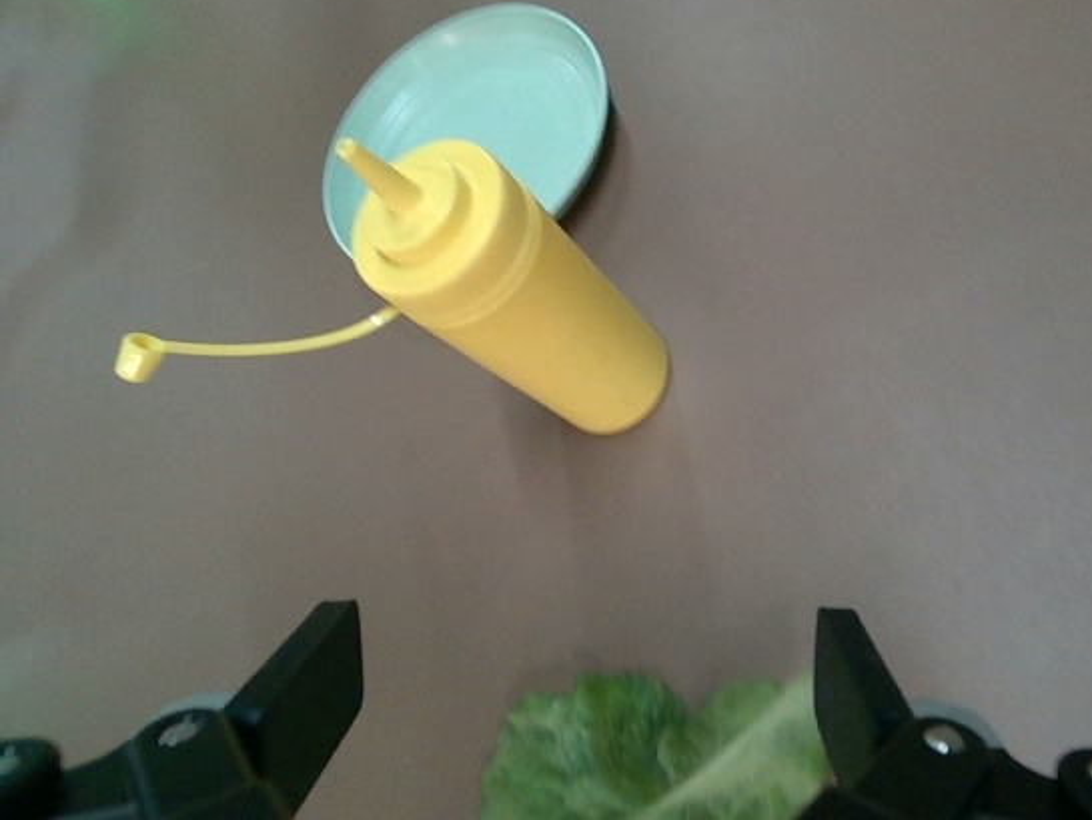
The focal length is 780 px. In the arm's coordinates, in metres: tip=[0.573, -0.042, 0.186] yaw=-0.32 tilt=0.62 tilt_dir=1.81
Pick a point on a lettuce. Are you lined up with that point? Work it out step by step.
Lettuce: at (612, 748)
Spot straight below the gripper: (774, 642)
Offset right in the picture ≈ -0.069 m
Offset up in the picture ≈ -0.040 m
Picture right, in the arm's axes = (cos(yaw), sin(yaw)) = (cos(-0.32), sin(-0.32)) = (0.949, -0.315)
Picture up, in the arm's axes = (-sin(yaw), cos(yaw)) = (0.315, 0.949)
Move = offset right × picture right + offset up × picture up = -0.069 × (0.949, -0.315) + (-0.040) × (0.315, 0.949) = (-0.078, -0.016) m
New position = tip + move = (0.573, -0.042) + (-0.078, -0.016) = (0.495, -0.058) m
Length of the move = √((-0.078)² + (-0.016)²) = 0.080 m
Lined up (within 0.02 m)? 0.080 ≥ 0.02, so no
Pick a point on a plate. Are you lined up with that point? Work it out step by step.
Plate: at (501, 77)
Spot straight below the gripper: (774, 642)
Offset right in the picture ≈ -0.152 m
Offset up in the picture ≈ 0.347 m
Picture right, in the arm's axes = (cos(yaw), sin(yaw)) = (cos(-0.32), sin(-0.32)) = (0.949, -0.315)
Picture up, in the arm's axes = (-sin(yaw), cos(yaw)) = (0.315, 0.949)
Move = offset right × picture right + offset up × picture up = -0.152 × (0.949, -0.315) + 0.347 × (0.315, 0.949) = (-0.035, 0.377) m
New position = tip + move = (0.573, -0.042) + (-0.035, 0.377) = (0.538, 0.335) m
Length of the move = √((-0.035)² + 0.377²) = 0.379 m
Lined up (within 0.02 m)? 0.379 ≥ 0.02, so no
